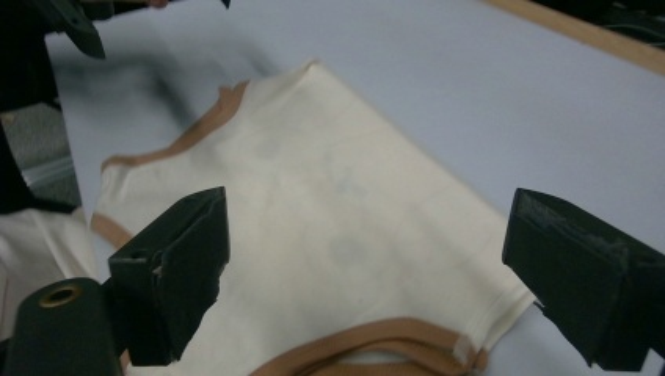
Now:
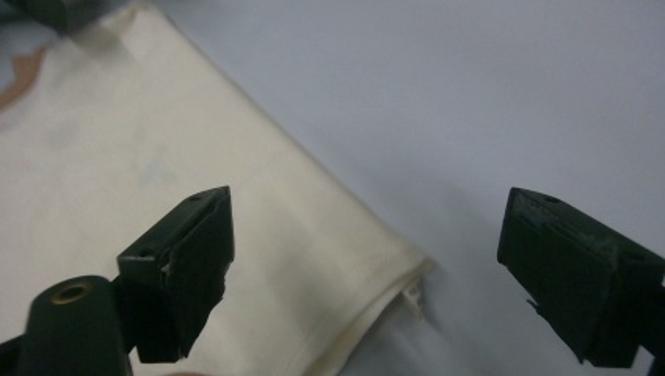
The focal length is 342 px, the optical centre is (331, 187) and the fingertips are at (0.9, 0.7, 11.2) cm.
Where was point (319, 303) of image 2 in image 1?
[493, 287]
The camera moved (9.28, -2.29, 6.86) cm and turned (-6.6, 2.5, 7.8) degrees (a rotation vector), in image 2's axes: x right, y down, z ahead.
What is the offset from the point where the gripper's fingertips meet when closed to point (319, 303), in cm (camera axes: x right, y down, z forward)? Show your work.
Match in image 1: (493, 287)
Lens distortion: small
Corrected for the turn = (493, 287) rotated by (6.6, -2.5, -7.8) degrees = (481, 223)
Parallax in x = 481 - 319 = 162 px
Pixels from centre = 481 - 331 = 150 px
Depth = (focal length * move right - pixels from centre * move ahead) / parallax = (342 * 9.28 - 150 * 6.86) / 162 = (3173.76 - 1029) / 162 = 2144.76 / 162 = 13.2 cm
Right of the camera = (x - centre x) * depth / focal length = (319 - 331) * 13.2 / 342 = -0.5 cm
Down from the camera = (y - centre y) * depth / focal length = (303 - 187) * 13.2 / 342 = 4.5 cm
Offset = (right, down, depth) - fingertips = (-0.5, 4.5, 13.2) - (0.9, 0.7, 11.2) = (-1.4, 3.8, 2.0) cm
Between the fingers? no
